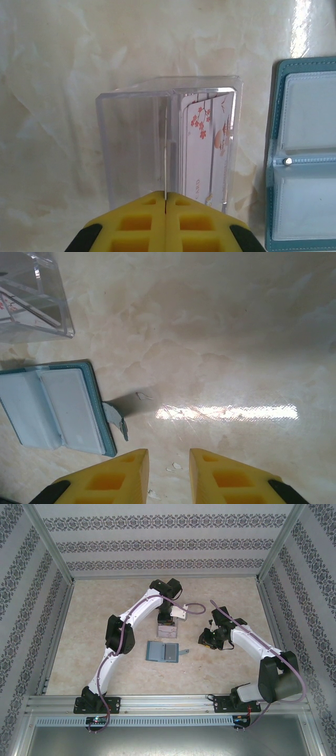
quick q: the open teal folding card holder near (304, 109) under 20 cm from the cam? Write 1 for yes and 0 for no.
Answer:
1
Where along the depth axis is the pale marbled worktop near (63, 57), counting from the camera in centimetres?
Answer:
14.6
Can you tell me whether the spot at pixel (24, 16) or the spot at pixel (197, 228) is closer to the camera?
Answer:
spot at pixel (197, 228)
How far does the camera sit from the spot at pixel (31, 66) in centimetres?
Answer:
14.8
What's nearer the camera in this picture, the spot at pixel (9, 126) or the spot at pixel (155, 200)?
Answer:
spot at pixel (155, 200)
